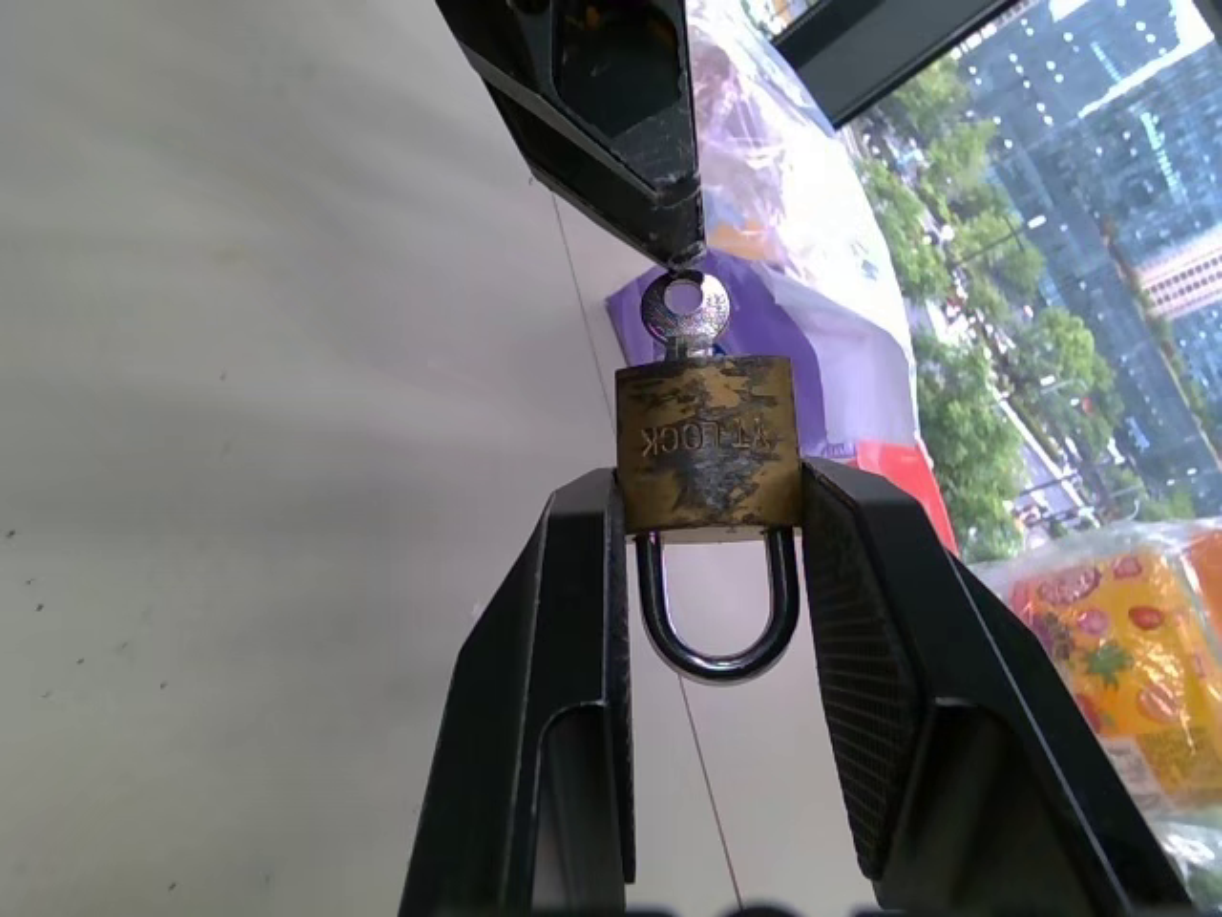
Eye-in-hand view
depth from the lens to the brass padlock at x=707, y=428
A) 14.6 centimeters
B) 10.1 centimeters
B
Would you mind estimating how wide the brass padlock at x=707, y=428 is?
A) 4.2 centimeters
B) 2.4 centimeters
B
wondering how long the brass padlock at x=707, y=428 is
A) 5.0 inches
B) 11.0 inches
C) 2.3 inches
C
